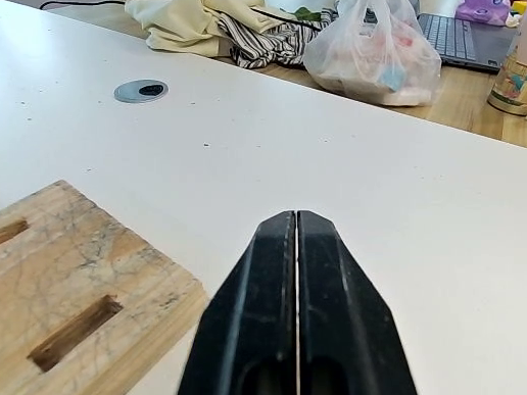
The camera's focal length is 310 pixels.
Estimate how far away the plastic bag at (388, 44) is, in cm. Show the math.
Real size ≈ 16.4 cm
Endpoints: (339, 12), (439, 78)
Size in pixels = √((439 - 339)² + (78 - 12)²) = 120 px
Depth = focal length × real size / size in pixels = 310 × 16.4 / 120 = 42.4 cm
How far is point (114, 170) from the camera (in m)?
0.28
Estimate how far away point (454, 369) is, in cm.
17.0
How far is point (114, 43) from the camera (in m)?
0.52
